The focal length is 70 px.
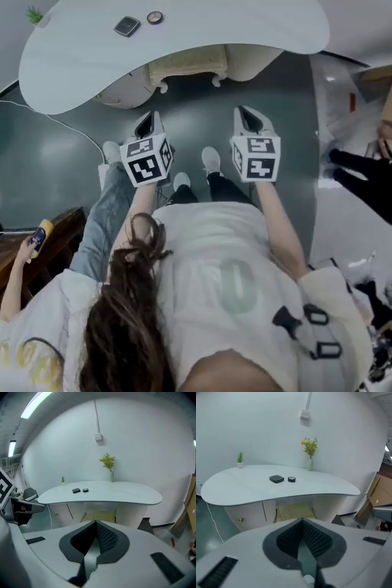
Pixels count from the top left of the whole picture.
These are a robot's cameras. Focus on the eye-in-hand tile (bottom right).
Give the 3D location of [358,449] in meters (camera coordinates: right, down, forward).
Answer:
(1.218, -0.756, 0.848)

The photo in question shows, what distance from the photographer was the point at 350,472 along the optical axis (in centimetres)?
107.2

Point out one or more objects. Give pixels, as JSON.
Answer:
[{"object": "flower vase", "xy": [309, 452]}, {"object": "table", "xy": [245, 489]}]

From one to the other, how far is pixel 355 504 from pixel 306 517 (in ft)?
5.429

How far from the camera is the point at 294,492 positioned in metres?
0.345

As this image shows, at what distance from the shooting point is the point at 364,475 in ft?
3.417

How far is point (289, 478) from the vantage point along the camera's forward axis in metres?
0.457

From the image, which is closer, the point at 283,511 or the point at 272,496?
the point at 272,496

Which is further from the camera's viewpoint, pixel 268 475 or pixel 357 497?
pixel 357 497

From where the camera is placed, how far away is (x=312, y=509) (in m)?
0.764

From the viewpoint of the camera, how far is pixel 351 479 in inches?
44.28

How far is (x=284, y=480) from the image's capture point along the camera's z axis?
1.553 ft

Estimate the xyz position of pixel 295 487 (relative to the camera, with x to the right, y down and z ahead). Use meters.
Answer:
(0.008, -0.013, 0.394)

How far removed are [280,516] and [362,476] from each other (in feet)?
5.674

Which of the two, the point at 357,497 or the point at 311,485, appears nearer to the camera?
the point at 311,485

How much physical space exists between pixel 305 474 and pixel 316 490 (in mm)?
309

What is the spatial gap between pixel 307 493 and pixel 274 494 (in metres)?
0.163

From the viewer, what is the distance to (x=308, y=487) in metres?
0.415
